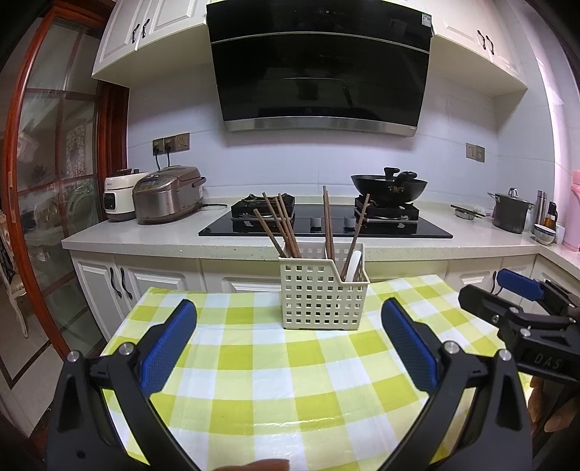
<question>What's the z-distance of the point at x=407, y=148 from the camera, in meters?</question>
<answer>0.973 meters or so.</answer>
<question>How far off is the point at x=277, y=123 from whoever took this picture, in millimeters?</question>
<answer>Close to 903 millimeters.</answer>
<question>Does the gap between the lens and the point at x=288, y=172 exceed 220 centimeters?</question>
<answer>No</answer>
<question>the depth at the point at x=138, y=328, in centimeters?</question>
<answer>35.9 centimeters, roughly.</answer>
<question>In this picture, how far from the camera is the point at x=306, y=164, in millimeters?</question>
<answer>About 1046 millimeters.</answer>
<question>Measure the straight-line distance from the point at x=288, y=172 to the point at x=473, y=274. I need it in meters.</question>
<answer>My estimate is 0.924 meters.</answer>
